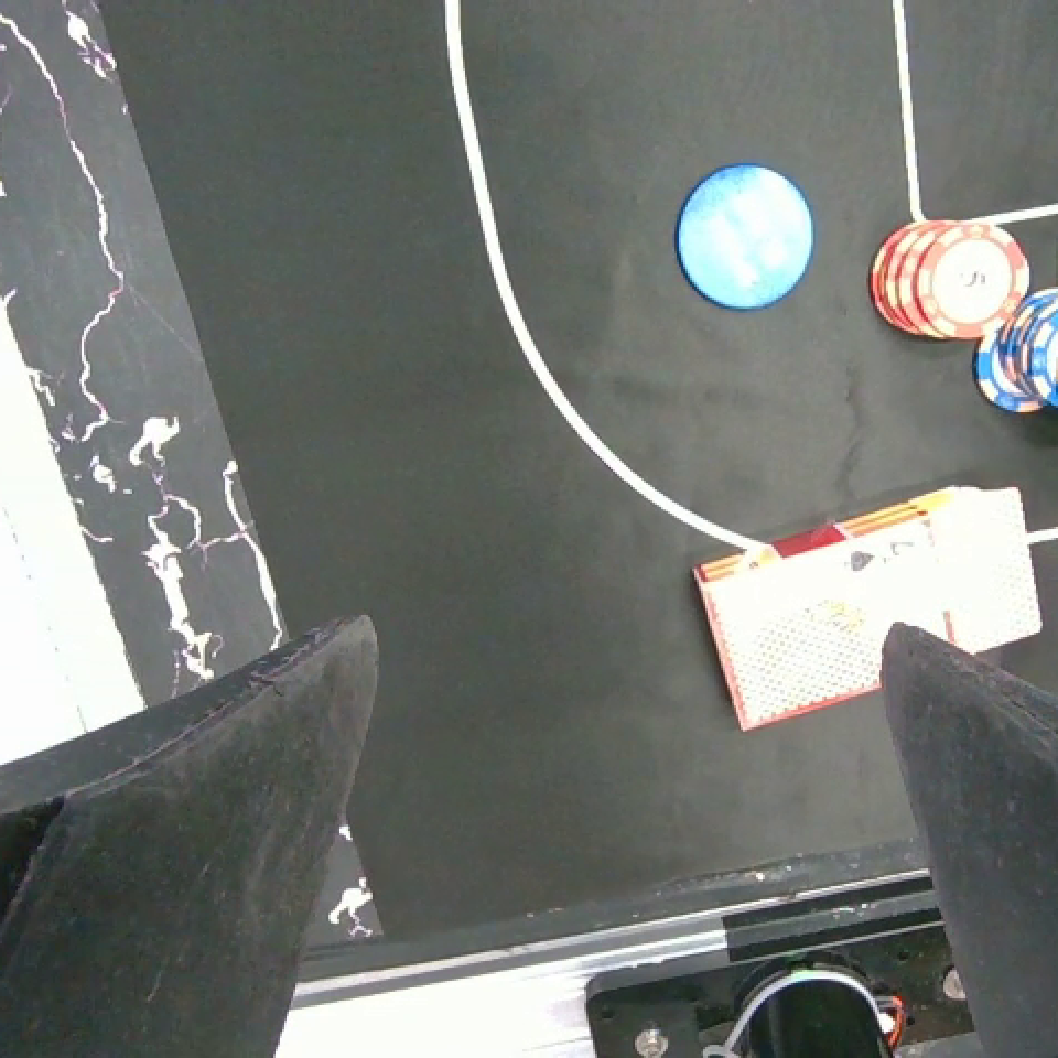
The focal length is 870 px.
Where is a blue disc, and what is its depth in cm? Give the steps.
Location: (746, 241)
Endpoints: (745, 164), (745, 307)
Span in the image = 307 - 164 = 143 px
Physical span ~ 4.9 cm
Depth = focal length * physical span / span in the image = 870 * 4.9 / 143 = 29.8 cm
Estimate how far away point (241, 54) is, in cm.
28.1
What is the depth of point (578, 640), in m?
0.348
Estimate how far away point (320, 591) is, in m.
0.333
